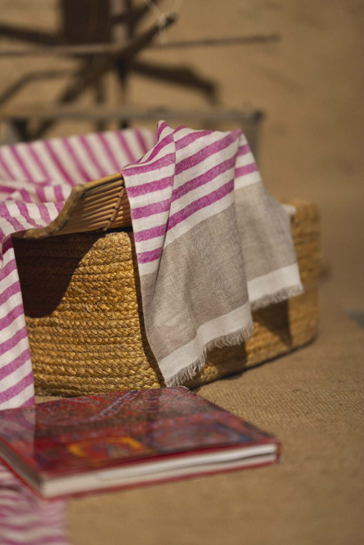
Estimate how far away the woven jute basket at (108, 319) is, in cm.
200.1
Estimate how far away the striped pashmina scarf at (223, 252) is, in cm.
199.1
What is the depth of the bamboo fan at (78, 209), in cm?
190.8
